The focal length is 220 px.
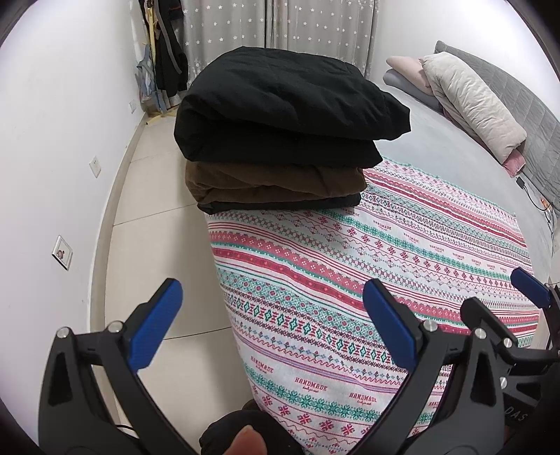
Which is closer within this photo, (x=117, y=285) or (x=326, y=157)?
(x=326, y=157)

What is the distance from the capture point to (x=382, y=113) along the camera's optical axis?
0.640 ft

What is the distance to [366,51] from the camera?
1.683 metres

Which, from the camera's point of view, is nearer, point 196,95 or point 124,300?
point 196,95

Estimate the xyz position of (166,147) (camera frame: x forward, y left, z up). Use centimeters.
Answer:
(126.2, 72.6, 51.8)

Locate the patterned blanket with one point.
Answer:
[403,245]

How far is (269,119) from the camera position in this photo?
19.3 cm

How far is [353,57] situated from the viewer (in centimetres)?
177.8

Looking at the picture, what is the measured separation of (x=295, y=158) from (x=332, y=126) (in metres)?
0.056

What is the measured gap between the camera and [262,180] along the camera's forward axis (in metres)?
0.256

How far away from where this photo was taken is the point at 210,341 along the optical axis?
56.7 cm

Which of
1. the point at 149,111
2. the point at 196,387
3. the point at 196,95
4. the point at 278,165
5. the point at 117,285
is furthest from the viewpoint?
the point at 149,111

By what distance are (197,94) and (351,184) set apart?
215 millimetres

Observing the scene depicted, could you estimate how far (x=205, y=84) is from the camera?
0.609ft

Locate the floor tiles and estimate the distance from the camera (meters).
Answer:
(147, 224), 0.856 meters

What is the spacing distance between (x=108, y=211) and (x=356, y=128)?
1.102 m

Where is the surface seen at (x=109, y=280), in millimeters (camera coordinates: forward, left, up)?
(677, 678, -232)

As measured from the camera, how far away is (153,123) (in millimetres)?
1569

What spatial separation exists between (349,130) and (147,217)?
0.955 meters
